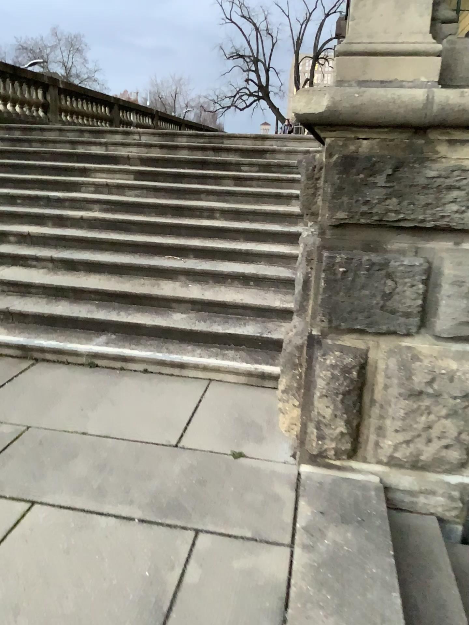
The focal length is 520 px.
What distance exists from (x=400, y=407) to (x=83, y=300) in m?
2.84

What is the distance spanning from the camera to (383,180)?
216 centimetres

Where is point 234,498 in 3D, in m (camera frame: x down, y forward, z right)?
(0.89, 2.39, 0.00)

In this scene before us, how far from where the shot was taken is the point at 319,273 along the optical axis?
2402mm

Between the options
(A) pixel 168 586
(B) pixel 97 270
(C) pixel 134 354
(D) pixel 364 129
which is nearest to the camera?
(A) pixel 168 586

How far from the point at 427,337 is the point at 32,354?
9.28 ft

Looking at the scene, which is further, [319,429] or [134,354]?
[134,354]

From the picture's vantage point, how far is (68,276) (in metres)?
4.50

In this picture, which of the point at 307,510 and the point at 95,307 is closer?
the point at 307,510

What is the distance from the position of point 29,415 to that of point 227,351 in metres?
1.43

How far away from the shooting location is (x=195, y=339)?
13.1 ft

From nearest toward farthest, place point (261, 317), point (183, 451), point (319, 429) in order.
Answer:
point (319, 429), point (183, 451), point (261, 317)

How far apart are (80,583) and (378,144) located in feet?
6.76

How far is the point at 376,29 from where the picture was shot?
6.95 ft

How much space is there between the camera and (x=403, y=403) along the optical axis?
2395 millimetres

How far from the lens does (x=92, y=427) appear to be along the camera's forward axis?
2943mm

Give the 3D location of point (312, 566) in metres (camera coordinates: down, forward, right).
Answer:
(1.00, 1.99, 0.30)

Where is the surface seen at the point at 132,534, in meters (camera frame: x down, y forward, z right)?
(0.94, 2.12, -0.42)

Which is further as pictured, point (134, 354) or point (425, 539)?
point (134, 354)

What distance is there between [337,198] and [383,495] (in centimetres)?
146

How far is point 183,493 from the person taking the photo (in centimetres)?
240

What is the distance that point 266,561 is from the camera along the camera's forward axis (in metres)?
2.01

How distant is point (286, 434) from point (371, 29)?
2.06m
